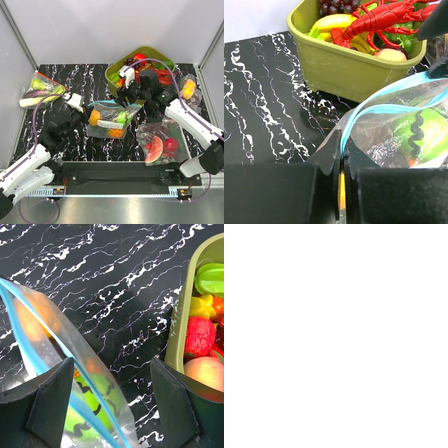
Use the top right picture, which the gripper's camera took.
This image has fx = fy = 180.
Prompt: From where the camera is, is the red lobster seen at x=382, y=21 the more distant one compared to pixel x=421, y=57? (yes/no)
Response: Yes

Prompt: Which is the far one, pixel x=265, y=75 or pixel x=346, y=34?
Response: Pixel x=265, y=75

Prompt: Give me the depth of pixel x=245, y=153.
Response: 37 centimetres

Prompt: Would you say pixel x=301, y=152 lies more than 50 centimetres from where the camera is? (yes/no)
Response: No

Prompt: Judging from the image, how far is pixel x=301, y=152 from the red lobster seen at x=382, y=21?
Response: 33 centimetres

